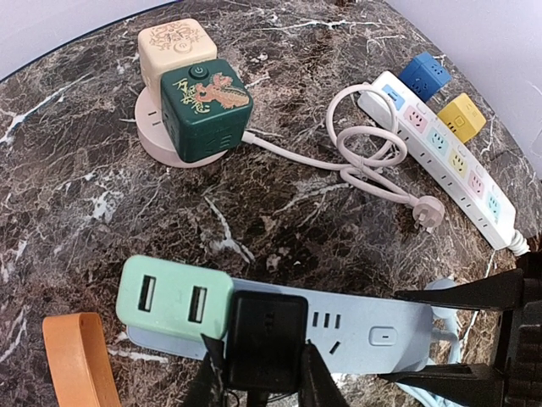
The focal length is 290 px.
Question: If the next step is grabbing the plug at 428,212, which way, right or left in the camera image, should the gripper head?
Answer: right

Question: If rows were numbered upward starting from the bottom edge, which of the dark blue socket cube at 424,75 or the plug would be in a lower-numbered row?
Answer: the plug

